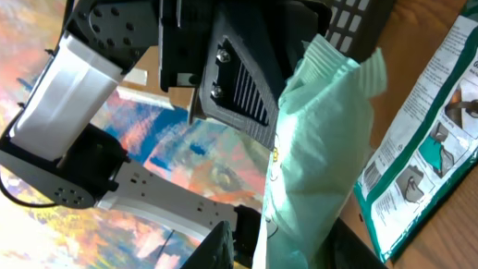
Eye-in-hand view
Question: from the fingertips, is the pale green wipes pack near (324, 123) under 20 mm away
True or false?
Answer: False.

